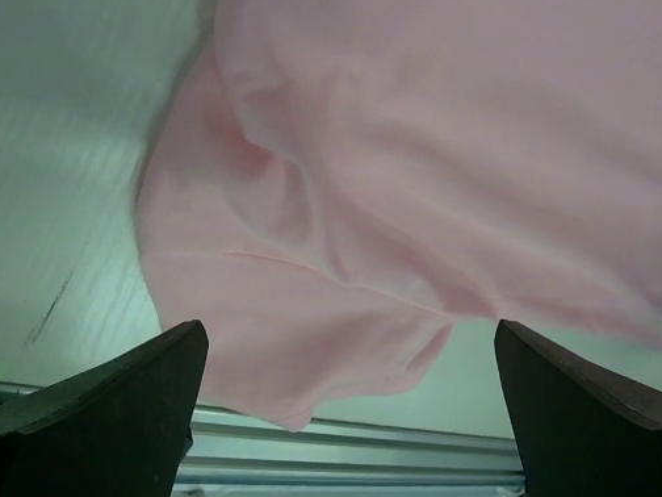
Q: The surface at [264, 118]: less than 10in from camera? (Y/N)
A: Y
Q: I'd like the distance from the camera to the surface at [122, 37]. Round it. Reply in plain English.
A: Depth: 6in.
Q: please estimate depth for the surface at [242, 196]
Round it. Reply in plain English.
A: 8in, roughly.
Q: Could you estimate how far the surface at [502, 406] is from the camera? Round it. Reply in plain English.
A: Roughly 16in.
